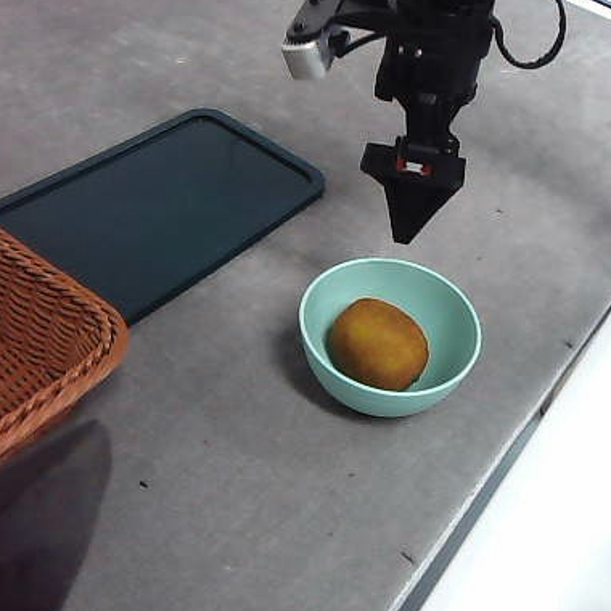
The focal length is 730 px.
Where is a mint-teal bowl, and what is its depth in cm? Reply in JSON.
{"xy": [447, 320], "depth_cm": 50.6}
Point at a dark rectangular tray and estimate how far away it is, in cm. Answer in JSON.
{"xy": [163, 208], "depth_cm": 59.5}
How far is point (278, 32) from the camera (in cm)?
85.2
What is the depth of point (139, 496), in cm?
42.0
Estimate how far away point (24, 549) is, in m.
0.098
